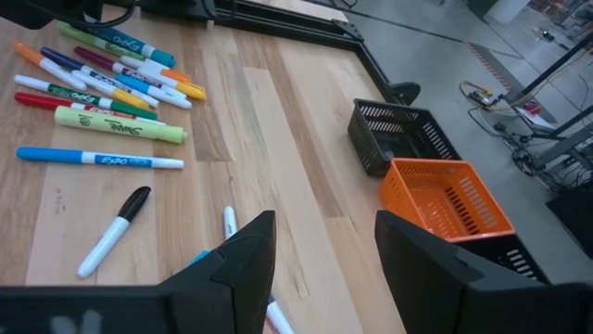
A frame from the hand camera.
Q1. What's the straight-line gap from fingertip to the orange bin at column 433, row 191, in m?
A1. 0.39 m

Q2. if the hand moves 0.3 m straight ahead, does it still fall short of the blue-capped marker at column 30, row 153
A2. no

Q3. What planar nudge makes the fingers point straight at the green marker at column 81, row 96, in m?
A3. 0.24 m left; 0.02 m up

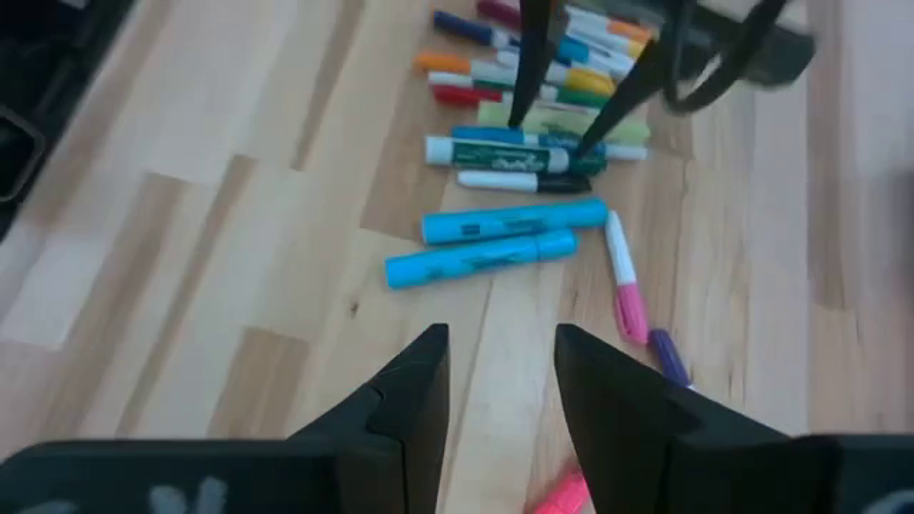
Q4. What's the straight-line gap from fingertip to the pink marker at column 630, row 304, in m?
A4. 0.20 m

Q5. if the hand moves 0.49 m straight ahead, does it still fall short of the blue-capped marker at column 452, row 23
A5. no

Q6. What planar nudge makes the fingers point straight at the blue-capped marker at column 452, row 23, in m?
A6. 0.02 m left; 0.10 m up

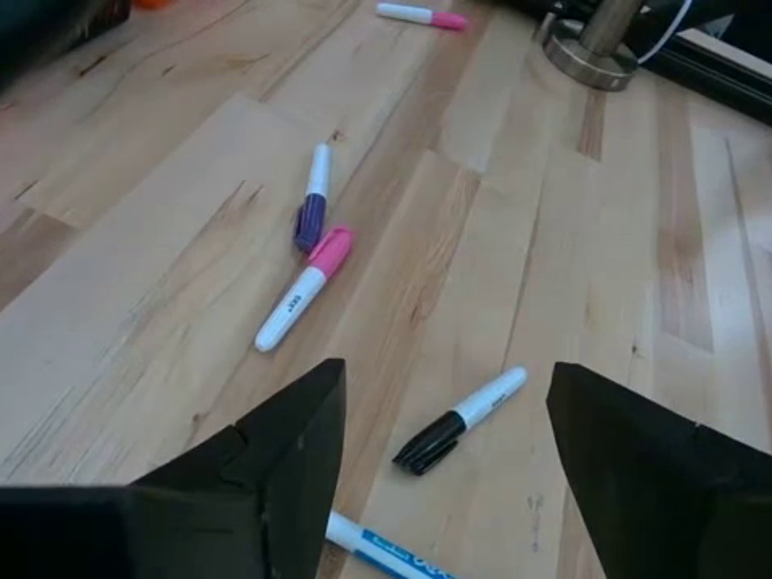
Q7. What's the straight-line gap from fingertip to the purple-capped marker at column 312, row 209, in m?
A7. 0.20 m

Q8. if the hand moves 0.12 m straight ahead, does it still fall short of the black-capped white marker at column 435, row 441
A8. no

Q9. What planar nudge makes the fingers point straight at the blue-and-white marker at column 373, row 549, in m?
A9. 0.02 m left; 0.10 m down

